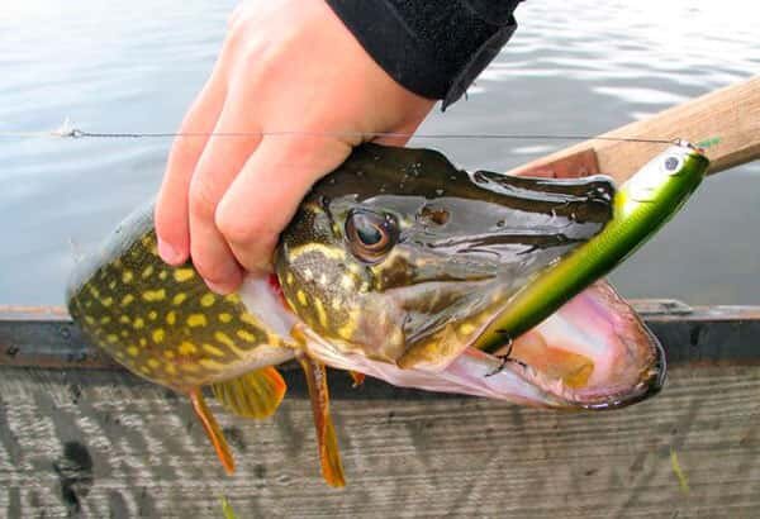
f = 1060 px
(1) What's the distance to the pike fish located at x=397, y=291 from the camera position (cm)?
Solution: 46.6 centimetres.
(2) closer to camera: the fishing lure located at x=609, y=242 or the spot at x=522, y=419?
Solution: The fishing lure located at x=609, y=242.
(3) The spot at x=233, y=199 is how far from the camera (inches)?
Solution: 18.1 inches.
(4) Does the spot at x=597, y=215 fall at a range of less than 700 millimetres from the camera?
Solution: Yes.
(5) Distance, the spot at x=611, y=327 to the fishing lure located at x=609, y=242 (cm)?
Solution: 6.1 centimetres.
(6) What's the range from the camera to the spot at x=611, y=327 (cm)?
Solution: 46.8 centimetres.
